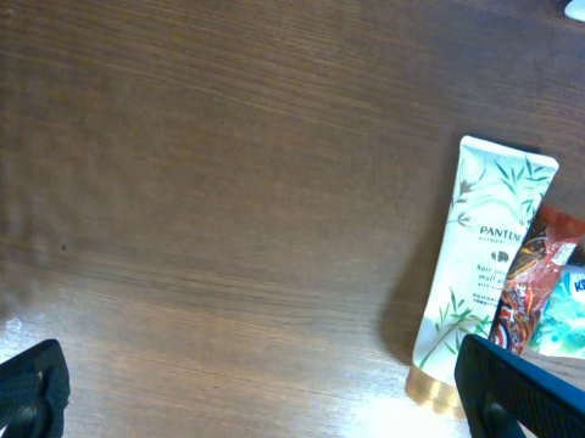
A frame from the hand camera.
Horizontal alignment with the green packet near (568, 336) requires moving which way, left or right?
right
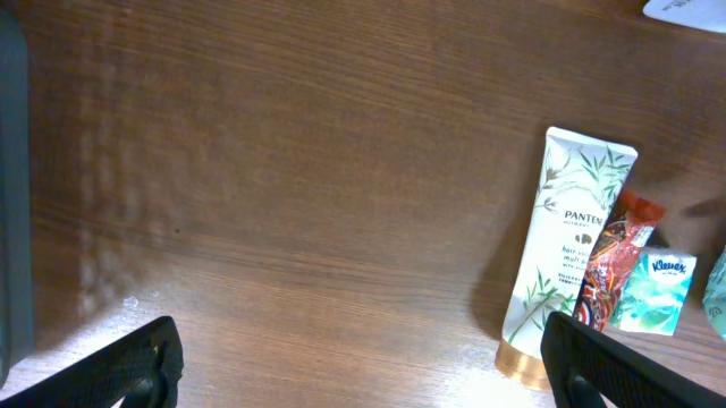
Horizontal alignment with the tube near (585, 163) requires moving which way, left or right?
right
